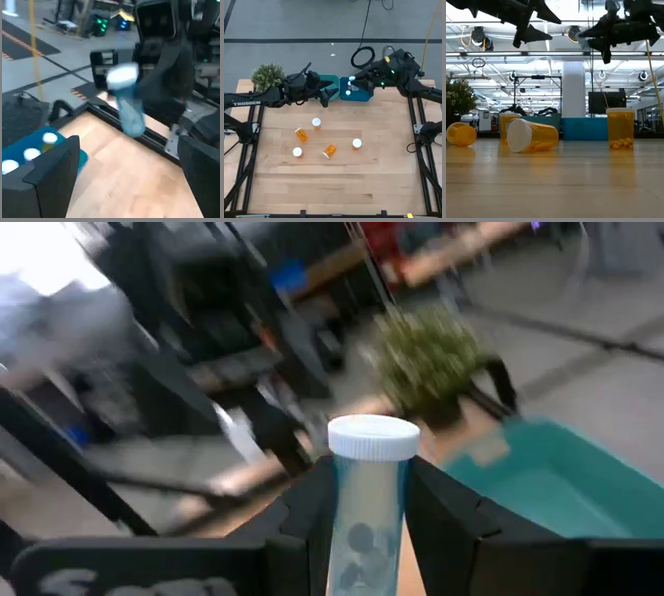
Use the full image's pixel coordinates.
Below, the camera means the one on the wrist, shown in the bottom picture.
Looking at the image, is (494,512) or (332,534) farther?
(332,534)

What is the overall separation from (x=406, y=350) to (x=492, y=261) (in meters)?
4.697

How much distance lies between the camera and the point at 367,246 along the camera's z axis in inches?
156.94

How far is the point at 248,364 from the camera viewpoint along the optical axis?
0.233m

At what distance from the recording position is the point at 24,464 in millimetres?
4040

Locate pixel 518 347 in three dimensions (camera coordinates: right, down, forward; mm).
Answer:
(1309, -441, 2336)

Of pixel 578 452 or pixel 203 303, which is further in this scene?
pixel 578 452

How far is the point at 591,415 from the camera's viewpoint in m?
1.531

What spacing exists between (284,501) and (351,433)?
0.025 meters

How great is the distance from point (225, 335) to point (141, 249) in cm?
8.4

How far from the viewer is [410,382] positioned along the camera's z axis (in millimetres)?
490

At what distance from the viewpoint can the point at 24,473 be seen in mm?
4068

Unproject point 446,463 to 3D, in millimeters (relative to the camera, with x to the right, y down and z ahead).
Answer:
(138, 62, 406)

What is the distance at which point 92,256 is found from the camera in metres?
0.232

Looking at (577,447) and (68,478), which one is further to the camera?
(68,478)

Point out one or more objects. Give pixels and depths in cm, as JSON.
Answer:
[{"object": "capped medicine bottle", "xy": [365, 494], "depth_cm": 8.6}]

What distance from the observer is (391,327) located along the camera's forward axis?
520 millimetres

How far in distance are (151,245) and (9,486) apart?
5289mm
